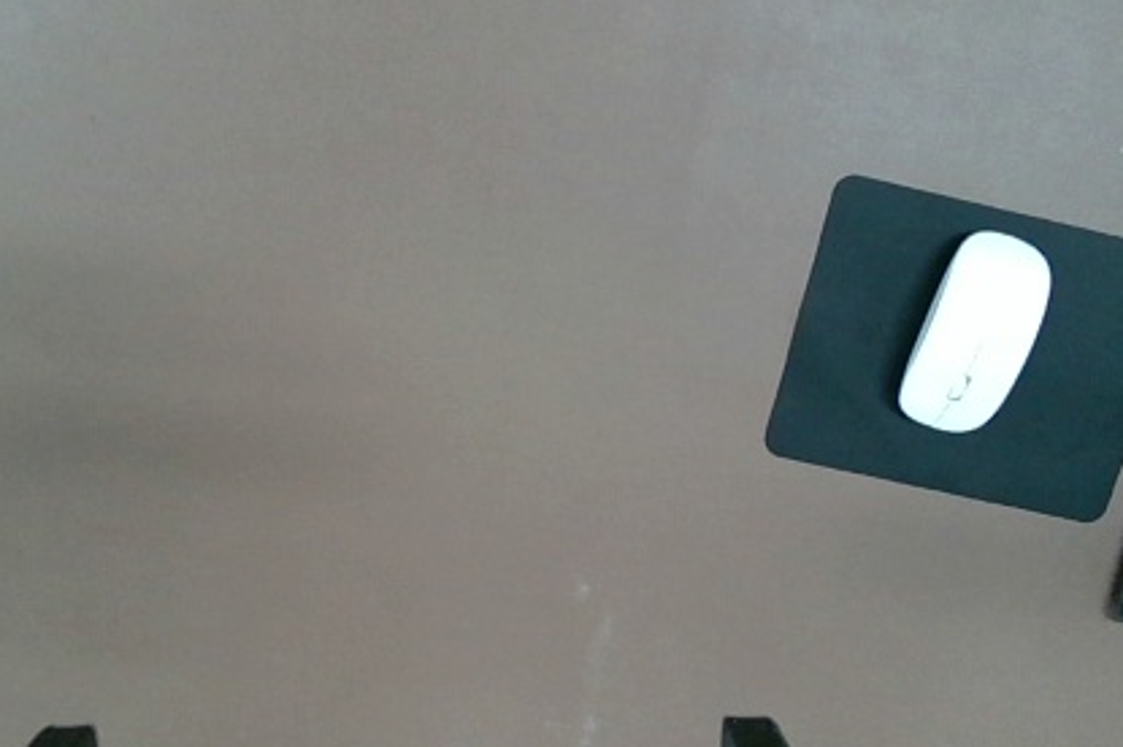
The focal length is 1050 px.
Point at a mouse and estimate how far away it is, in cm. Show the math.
Position in the image: (972, 331)
Endpoints: (940, 428), (1015, 240)
Span in pixels = √((1015 - 940)² + (428 - 240)²) = 202 px
Actual span ≈ 10.9 cm
Depth = focal length × actual span / span in pixels = 1050 × 10.9 / 202 = 56.7 cm
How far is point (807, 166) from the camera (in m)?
0.568
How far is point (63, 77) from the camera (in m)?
0.556
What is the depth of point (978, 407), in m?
0.574
